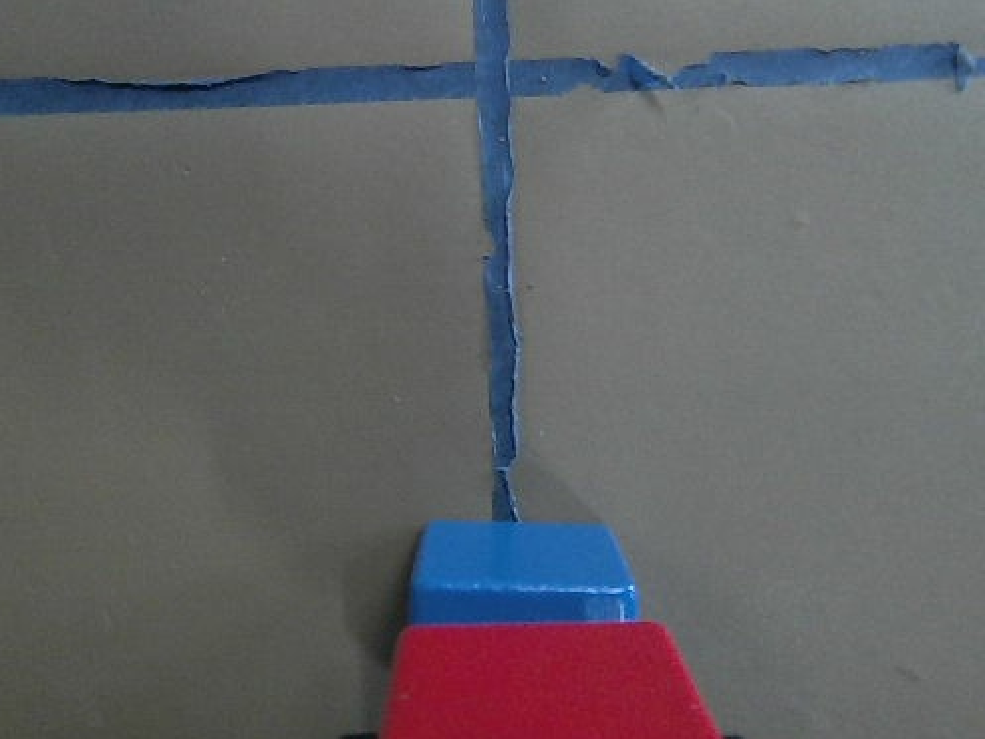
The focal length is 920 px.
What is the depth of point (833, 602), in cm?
25.0
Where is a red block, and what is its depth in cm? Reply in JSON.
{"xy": [501, 690], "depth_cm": 14.8}
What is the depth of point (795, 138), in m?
0.25
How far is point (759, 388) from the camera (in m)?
0.25
